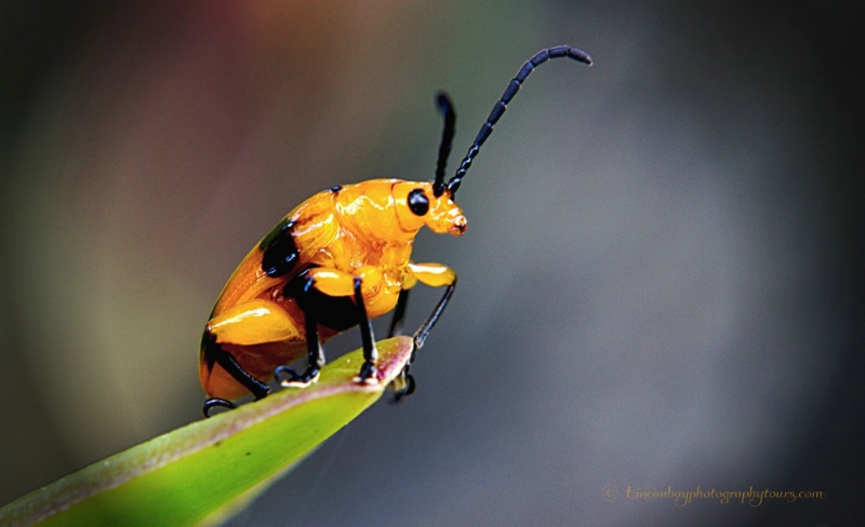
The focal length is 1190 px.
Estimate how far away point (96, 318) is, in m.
0.04
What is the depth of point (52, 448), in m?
0.03
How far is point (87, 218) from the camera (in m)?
0.04
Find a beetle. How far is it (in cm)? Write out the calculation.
Position in the image: (338, 272)
Edge pixels: (205, 392), (582, 52)
Size in the image = sqrt((582 - 205)**2 + (392 - 52)**2) = 508 px
Real size ~ 1.1 cm
Depth = focal length * real size / size in the image = 1190 * 1.1 / 508 = 2.6 cm
